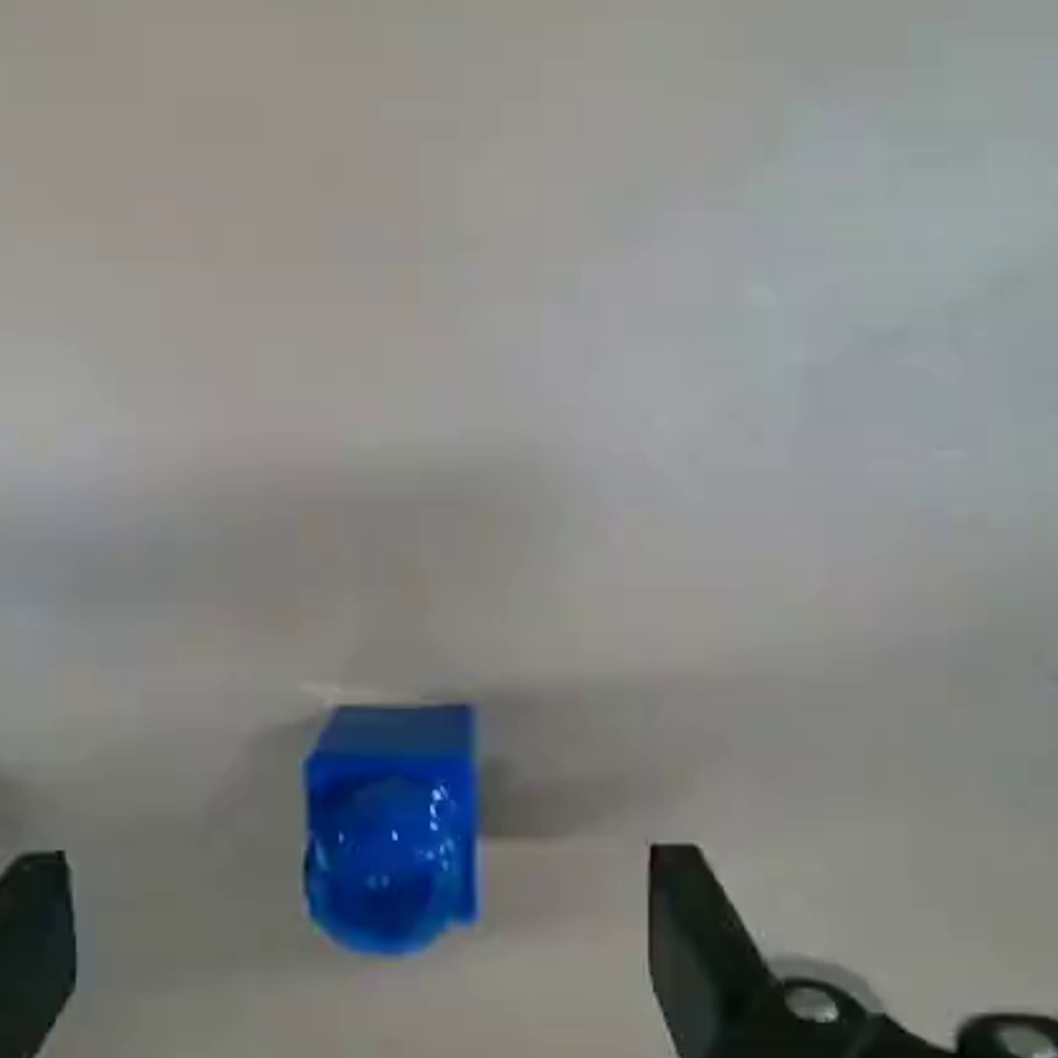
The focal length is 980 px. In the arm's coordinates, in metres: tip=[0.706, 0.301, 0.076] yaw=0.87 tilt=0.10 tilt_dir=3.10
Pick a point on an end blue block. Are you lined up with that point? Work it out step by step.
End blue block: pixel (391, 818)
Spot straight below the gripper: (384, 807)
Offset right in the image ≈ 0.001 m
Offset up in the image ≈ -0.002 m
Image right, in the arm's axes = (cos(yaw), sin(yaw)) = (cos(0.87), sin(0.87)) = (0.645, 0.764)
Image up, in the arm's axes = (-sin(yaw), cos(yaw)) = (-0.764, 0.645)
Move = offset right × image right + offset up × image up = 0.001 × (0.645, 0.764) + (-0.002) × (-0.764, 0.645) = (0.002, -0.001) m
New position = tip + move = (0.706, 0.301) + (0.002, -0.001) = (0.708, 0.300) m
Length of the move = √(0.002² + (-0.001)²) = 0.002 m
Lined up (within 0.02 m)? 0.002 < 0.02, so yes
